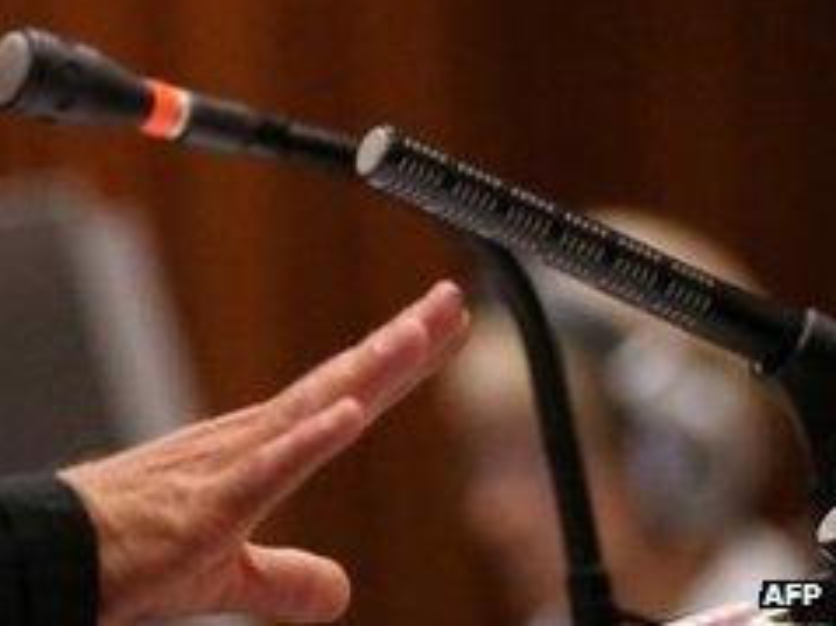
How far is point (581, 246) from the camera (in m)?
4.19
